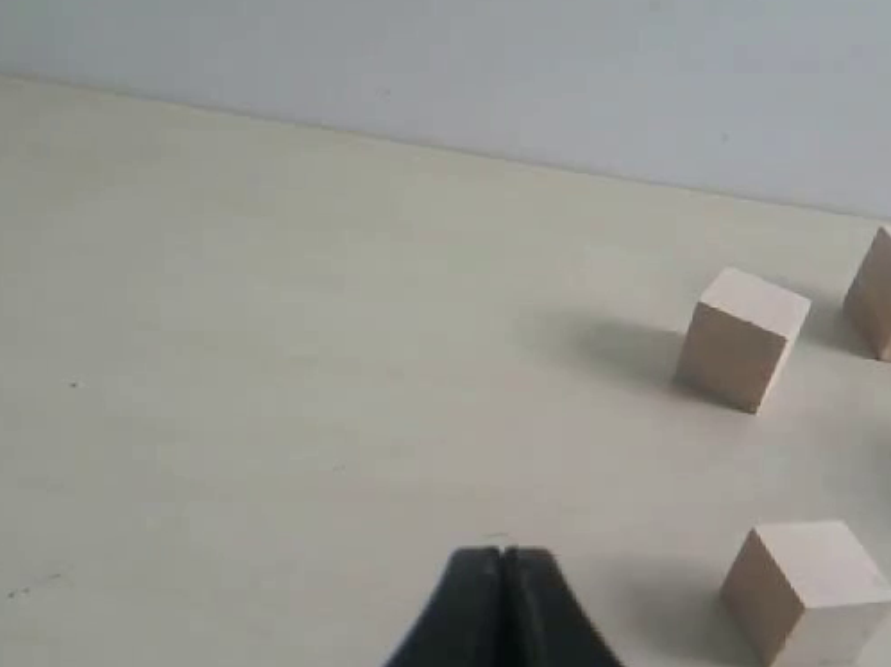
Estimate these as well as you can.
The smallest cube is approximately 54 millimetres in width.
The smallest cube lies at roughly 309 millimetres from the camera.
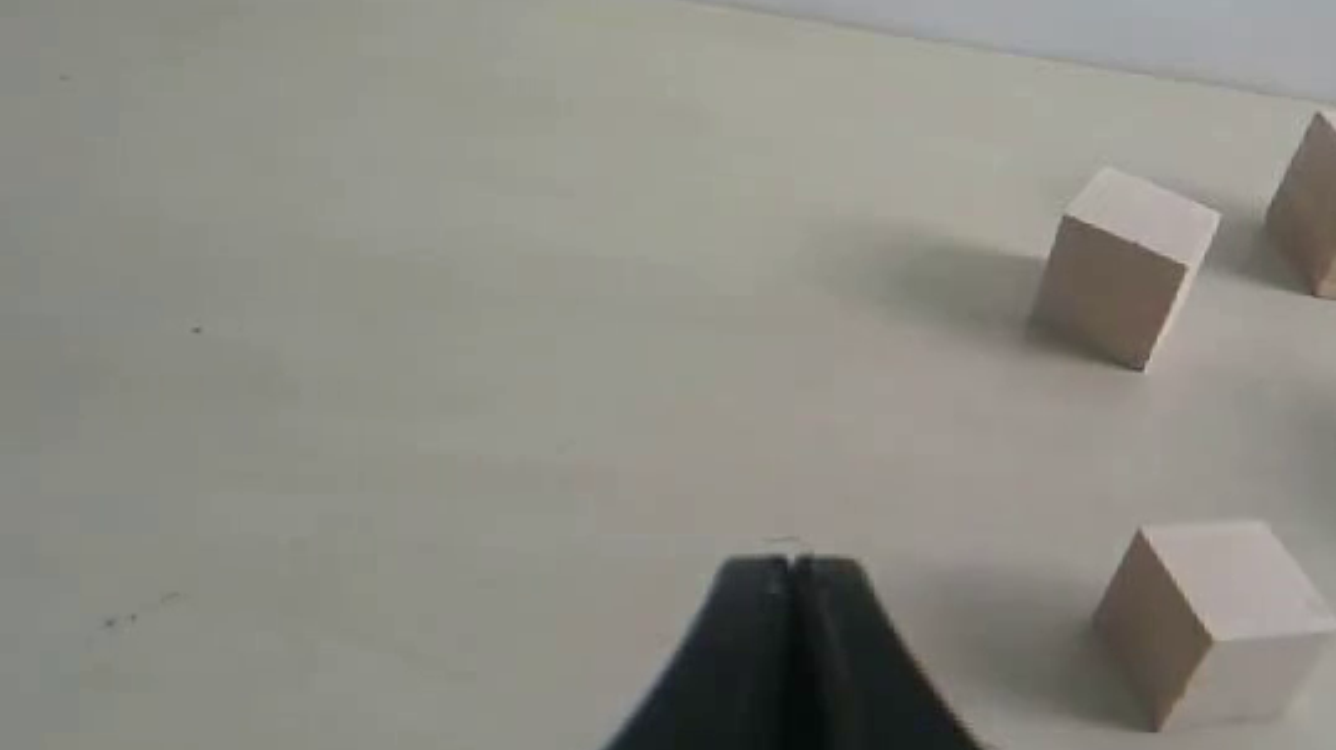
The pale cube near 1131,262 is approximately 50 millimetres in width.
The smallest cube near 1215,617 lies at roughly 310 millimetres from the camera.
